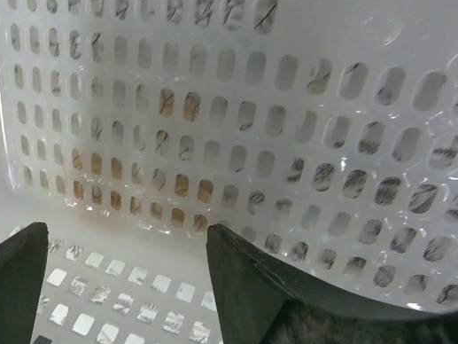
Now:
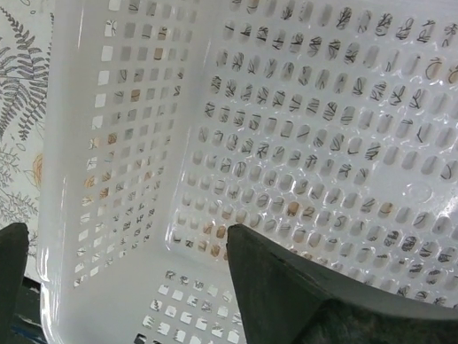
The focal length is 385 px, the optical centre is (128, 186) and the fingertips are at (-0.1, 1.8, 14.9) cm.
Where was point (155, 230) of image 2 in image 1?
out of view
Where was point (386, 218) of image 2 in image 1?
[324, 93]
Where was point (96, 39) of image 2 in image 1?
out of view
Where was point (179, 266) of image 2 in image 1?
[34, 216]
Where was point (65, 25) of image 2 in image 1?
out of view
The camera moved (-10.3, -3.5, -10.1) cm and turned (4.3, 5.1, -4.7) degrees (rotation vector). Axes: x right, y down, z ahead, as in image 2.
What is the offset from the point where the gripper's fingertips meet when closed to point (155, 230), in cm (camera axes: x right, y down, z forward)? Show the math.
Match in image 1: out of view, so can't triangulate
Estimated depth ≈ 28.4 cm
Right of the camera = (x - centre x) × depth / focal length = (155 - 128) × 28.4 / 385 = 2.0 cm
Down from the camera = (y - centre y) × depth / focal length = (230 - 186) × 28.4 / 385 = 3.2 cm
Offset = (right, down, depth) - fingertips = (2.0, 3.2, 28.4) - (-0.1, 1.8, 14.9) = (2.1, 1.4, 13.5) cm
Between the fingers? no
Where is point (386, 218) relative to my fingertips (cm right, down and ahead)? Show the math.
Match in image 1: (324, 93)
Lens distortion: small
Corrected for the turn = (324, 93) rotated by (-4.3, -5.1, 4.7) degrees = (286, 140)
Disparity in x = 286 - 386 = -100 px
Pixels from centre = 286 - 128 = 158 px
Depth = (focal length × move right - pixels from centre × move ahead) / disparity = (385 × (-10.3) - 158 × (-10.1)) / (-100) = (-3965.5 - (-1595.8)) / (-100) = -2369.7 / (-100) = 23.7 cm
Right of the camera ≈ 16.1 cm
Down from the camera ≈ 2.0 cm
Offset = (right, down, depth) - fingertips = (16.1, 2.0, 23.7) - (-0.1, 1.8, 14.9) = (16.2, 0.2, 8.8) cm
Between the fingers? no
